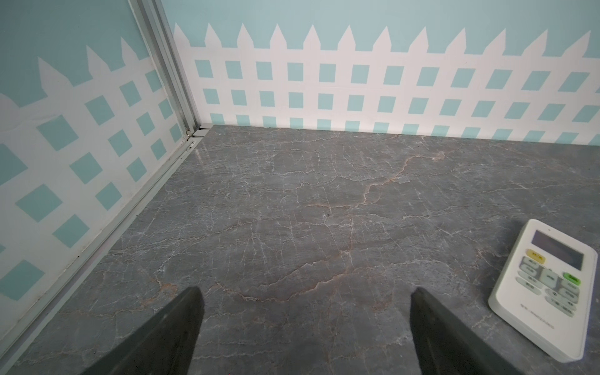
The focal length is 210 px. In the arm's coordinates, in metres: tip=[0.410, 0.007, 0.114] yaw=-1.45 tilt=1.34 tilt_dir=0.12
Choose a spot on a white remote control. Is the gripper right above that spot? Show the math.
White remote control: pixel (540, 297)
Going straight down, the gripper lands at: (301, 364)
Gap right in the picture ≈ 0.204 m
Gap up in the picture ≈ 0.037 m
Picture right, in the arm's axes = (cos(yaw), sin(yaw)) = (cos(-1.45), sin(-1.45)) = (0.121, -0.993)
Picture up, in the arm's axes = (-sin(yaw), cos(yaw)) = (0.993, 0.121)
Move = gap right · picture right + gap up · picture up = 0.204 · (0.121, -0.993) + 0.037 · (0.993, 0.121) = (0.061, -0.198) m
Goal = tip + move = (0.410, 0.007) + (0.061, -0.198) = (0.471, -0.191) m
Distance to move = √(0.061² + (-0.198)²) = 0.207 m
Lined up (within 0.02 m)? 0.207 ≥ 0.02, so no
